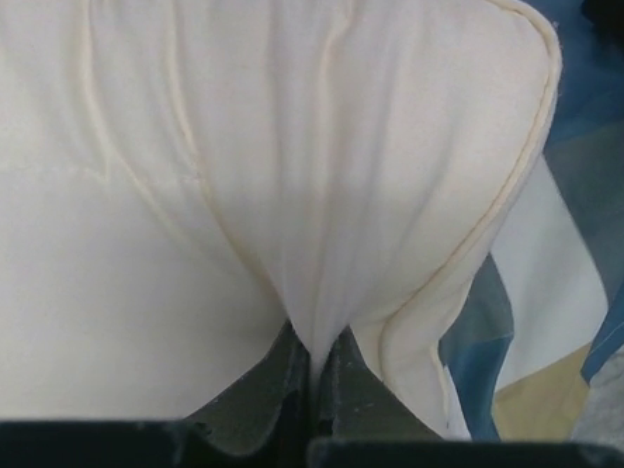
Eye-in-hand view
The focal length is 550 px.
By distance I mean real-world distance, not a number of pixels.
(1) Between the spot at pixel (249, 427) and the spot at pixel (464, 267), what's the distance? Reply in plain English.
Solution: distance from the spot at pixel (249, 427) to the spot at pixel (464, 267) is roughly 11.5 cm
(2) the depth at the spot at pixel (198, 347)? Reply in plain English.
Solution: The z-distance from the camera to the spot at pixel (198, 347) is 20.9 cm.
(3) Between the spot at pixel (124, 122) and the spot at pixel (198, 347), how far is it? Reply in plain English.
Solution: From the spot at pixel (198, 347) to the spot at pixel (124, 122) it is 8.9 cm.
